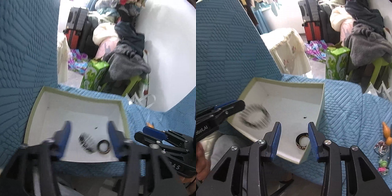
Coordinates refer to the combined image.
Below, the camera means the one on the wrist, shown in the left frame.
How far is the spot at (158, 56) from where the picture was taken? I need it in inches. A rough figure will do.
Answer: 29 inches
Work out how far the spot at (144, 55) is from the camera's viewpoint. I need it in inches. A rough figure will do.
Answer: 33 inches
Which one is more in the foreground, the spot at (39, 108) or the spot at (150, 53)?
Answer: the spot at (39, 108)
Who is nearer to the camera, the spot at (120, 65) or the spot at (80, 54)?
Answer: the spot at (120, 65)
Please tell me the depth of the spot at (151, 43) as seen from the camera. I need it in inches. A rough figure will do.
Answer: 31 inches
